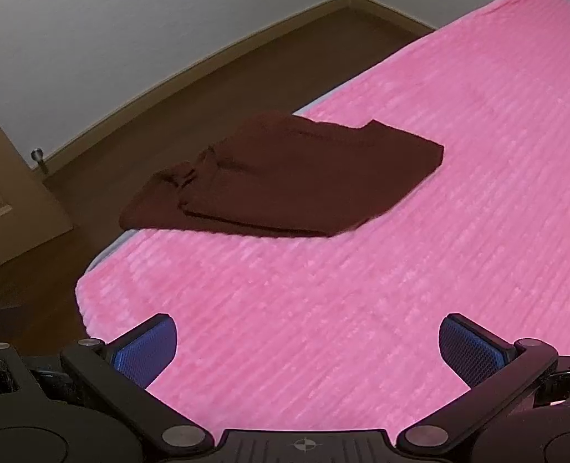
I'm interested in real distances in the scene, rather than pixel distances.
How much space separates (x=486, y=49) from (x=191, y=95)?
1206 millimetres

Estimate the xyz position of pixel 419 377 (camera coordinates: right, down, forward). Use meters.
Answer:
(0.158, 0.176, 0.453)

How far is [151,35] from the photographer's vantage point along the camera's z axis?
4.510 feet

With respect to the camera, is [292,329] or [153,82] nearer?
[292,329]

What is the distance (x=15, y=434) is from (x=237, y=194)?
21.30 inches

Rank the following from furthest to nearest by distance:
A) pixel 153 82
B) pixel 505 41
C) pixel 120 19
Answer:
pixel 153 82 > pixel 120 19 > pixel 505 41

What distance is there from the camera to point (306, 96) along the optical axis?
4.984ft

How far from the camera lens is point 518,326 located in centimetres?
46.8

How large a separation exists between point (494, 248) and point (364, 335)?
22.6 cm

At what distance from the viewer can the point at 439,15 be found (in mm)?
1442

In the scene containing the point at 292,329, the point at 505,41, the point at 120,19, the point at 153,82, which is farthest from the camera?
the point at 153,82

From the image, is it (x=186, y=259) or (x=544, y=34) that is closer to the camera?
(x=186, y=259)

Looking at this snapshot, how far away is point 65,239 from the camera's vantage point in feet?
4.41

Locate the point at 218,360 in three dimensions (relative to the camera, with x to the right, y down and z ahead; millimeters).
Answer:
(-83, 160, 492)

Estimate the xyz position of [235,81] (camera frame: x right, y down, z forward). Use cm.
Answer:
(-20.7, -61.3, 161.8)

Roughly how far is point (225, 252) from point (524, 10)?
96.6cm

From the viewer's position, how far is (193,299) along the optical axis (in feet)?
1.76

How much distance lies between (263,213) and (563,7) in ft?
3.47

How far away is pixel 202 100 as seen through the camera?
5.214 feet

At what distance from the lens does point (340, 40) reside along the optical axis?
5.486ft

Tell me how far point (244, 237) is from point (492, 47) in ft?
2.19

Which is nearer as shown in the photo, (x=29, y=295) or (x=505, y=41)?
(x=505, y=41)

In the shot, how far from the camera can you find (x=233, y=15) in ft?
4.95
